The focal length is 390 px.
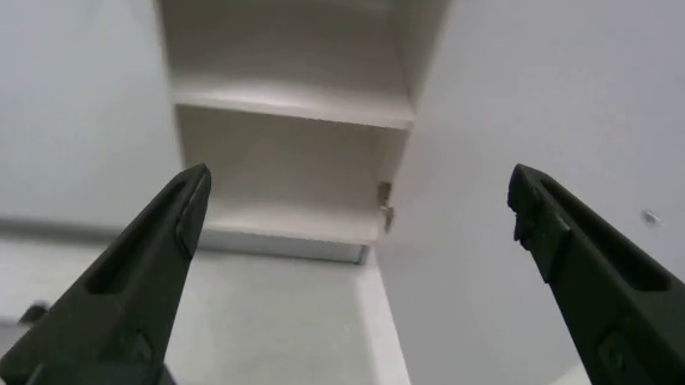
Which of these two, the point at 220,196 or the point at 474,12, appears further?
the point at 220,196

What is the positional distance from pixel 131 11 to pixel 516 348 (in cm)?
56.7

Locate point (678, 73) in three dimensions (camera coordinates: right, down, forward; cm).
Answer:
(18.6, -6.6, 21.9)

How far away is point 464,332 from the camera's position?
45.0 centimetres

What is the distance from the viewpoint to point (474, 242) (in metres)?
0.43

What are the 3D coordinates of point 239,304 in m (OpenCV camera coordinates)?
(-0.199, 0.215, 0.753)

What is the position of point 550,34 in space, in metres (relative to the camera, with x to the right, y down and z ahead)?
(0.169, -0.129, 0.319)

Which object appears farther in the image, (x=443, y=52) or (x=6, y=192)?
(x=6, y=192)

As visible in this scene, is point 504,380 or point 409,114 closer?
point 504,380

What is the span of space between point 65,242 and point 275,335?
48.2 cm

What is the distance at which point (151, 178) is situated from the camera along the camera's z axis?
66.7 centimetres

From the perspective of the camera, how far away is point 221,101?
568 millimetres

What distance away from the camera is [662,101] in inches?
8.92

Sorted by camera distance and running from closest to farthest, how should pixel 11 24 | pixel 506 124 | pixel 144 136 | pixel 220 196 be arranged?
pixel 506 124 < pixel 11 24 < pixel 144 136 < pixel 220 196

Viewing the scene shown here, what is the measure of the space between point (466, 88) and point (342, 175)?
0.43 m

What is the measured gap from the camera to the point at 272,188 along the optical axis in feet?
2.64

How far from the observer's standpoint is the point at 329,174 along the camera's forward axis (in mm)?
846

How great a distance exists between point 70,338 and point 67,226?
93.2 cm

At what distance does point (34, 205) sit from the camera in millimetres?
730

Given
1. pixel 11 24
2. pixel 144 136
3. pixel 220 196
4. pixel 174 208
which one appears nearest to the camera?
pixel 174 208

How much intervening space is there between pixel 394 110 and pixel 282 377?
482 millimetres

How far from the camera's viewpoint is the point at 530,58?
34.2cm

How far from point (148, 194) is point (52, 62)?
254 millimetres
